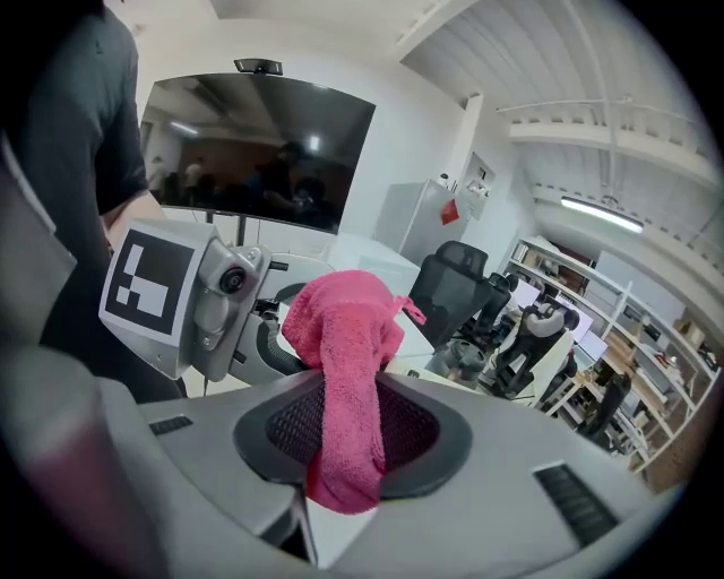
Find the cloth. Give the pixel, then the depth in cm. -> (344, 372), 8.5 cm
